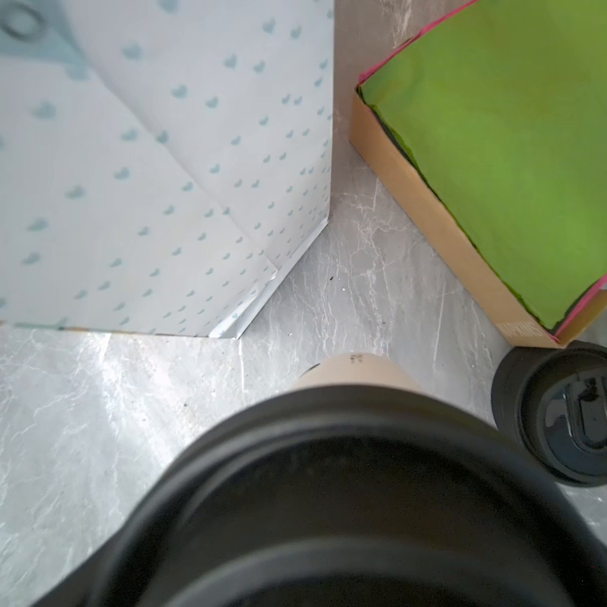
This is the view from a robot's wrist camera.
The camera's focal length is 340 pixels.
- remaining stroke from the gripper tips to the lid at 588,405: 4 in
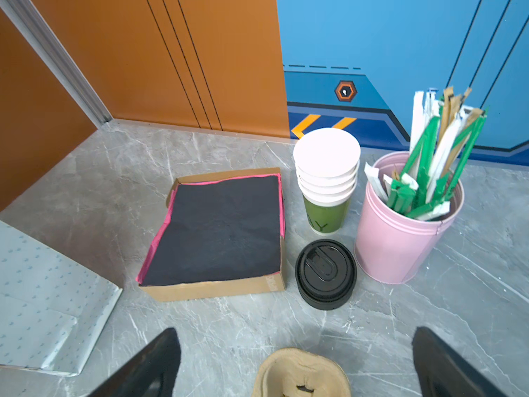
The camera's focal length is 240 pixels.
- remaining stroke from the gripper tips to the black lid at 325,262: 8 in
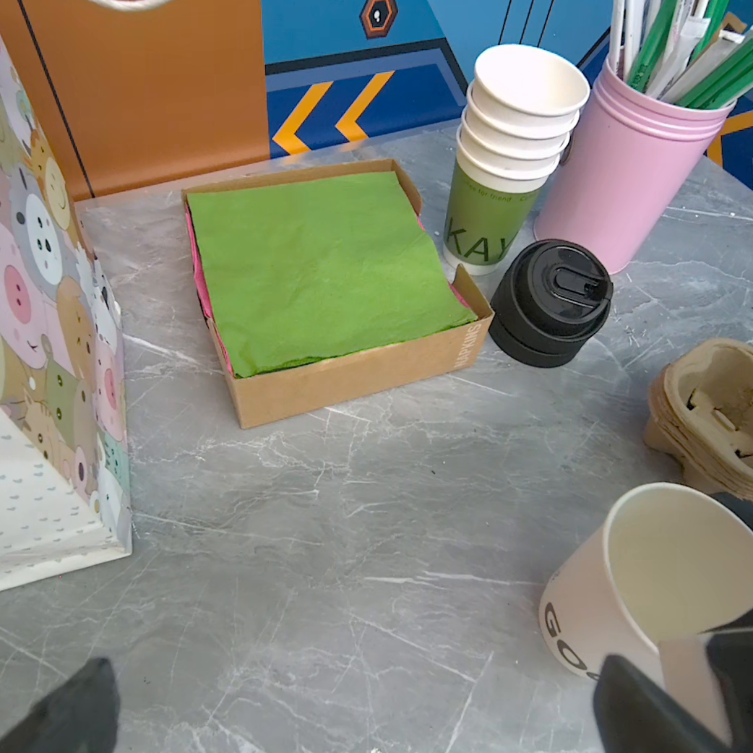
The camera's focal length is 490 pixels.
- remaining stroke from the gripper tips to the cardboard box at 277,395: 10 in
